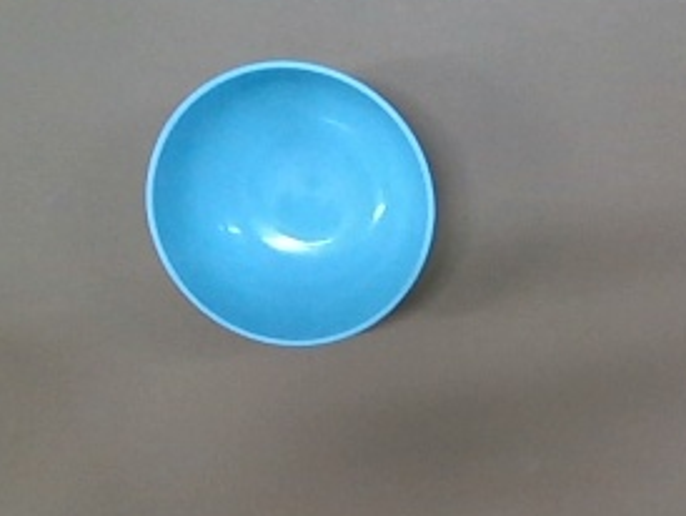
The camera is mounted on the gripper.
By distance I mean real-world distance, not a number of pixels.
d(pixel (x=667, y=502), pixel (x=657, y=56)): 9.7 inches.
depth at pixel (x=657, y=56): 18.7 inches.
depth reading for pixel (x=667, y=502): 20.7 inches.
